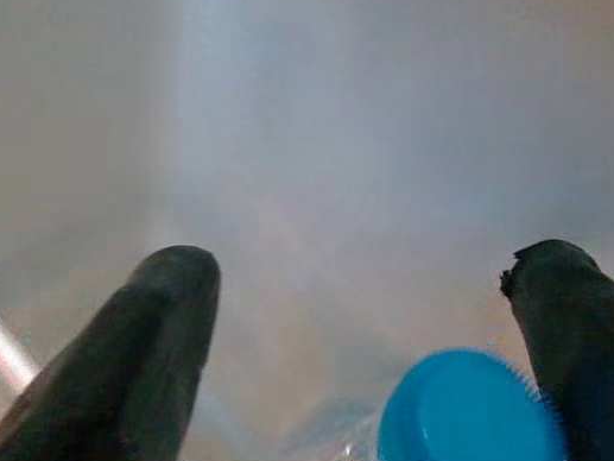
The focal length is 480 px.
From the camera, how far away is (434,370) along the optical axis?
0.077m

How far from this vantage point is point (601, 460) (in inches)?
2.56

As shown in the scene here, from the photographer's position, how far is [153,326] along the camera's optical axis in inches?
2.74

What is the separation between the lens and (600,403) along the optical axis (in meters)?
0.066

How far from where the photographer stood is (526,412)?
7.5 centimetres

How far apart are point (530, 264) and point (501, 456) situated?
38mm

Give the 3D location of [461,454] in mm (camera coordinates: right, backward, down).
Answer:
(23, -69, 34)

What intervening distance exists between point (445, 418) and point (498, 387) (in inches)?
0.48

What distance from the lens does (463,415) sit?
7.3 cm

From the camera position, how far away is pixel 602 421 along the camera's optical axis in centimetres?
6.5

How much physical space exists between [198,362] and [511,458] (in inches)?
2.23

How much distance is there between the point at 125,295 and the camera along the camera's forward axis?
7.6cm

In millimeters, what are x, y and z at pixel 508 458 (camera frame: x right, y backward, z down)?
(31, -70, 35)

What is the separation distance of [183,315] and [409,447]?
0.136ft

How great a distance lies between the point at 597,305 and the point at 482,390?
0.023 metres

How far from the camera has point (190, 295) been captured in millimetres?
83

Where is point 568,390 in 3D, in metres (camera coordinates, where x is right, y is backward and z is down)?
(0.041, -0.071, 0.025)
